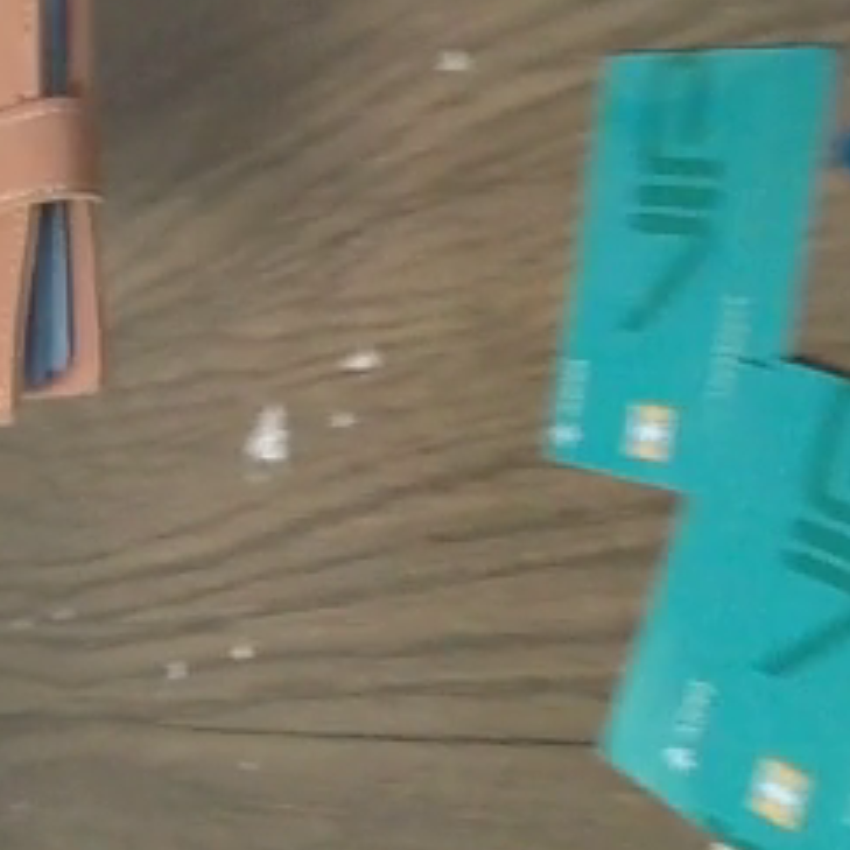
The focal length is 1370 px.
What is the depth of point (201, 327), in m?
0.396
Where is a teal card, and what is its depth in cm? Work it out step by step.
Location: (711, 141)
Opposite edges: (657, 486), (722, 50)
Size in pixels = √((722 − 657)² + (486 − 50)²) = 441 px
True size ≈ 8.6 cm
Distance from the camera = focal length × true size ÷ size in pixels = 1370 × 8.6 ÷ 441 = 26.7 cm
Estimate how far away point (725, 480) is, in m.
0.259
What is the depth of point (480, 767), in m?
0.306
